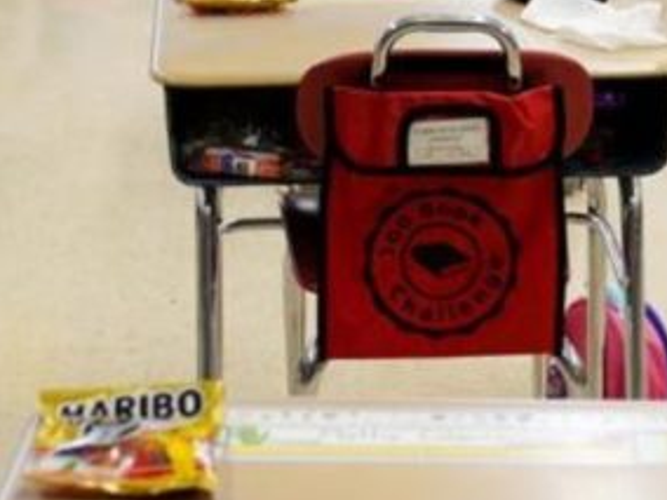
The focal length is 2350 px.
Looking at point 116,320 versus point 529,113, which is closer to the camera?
point 529,113

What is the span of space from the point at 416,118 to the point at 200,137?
0.43 meters

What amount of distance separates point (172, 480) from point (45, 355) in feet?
7.20

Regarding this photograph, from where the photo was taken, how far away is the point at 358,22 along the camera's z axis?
3.53m

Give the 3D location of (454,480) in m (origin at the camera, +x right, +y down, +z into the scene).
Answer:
(0.11, 0.20, 2.06)

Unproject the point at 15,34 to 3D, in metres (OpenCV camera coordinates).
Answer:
(-0.83, -0.56, 6.15)

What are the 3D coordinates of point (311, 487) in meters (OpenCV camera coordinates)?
(-0.02, 0.21, 2.05)

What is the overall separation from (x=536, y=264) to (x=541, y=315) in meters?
0.08

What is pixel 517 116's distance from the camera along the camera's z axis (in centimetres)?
302

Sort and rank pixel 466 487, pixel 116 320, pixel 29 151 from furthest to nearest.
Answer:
pixel 29 151 → pixel 116 320 → pixel 466 487

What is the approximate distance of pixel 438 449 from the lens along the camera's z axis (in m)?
2.12

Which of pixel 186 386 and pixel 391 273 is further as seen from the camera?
pixel 391 273

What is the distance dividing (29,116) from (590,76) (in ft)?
8.46

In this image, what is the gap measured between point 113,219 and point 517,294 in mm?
1807

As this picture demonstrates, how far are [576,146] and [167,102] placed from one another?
0.60 m

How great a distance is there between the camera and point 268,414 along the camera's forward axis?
221 cm

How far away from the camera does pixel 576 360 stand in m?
3.55

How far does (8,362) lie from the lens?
13.7 feet

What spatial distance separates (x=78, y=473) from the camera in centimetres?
205

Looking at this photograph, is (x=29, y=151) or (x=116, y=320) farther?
(x=29, y=151)

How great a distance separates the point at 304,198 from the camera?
359 centimetres

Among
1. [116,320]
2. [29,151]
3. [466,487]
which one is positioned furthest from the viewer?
[29,151]

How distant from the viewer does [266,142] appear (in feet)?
10.9
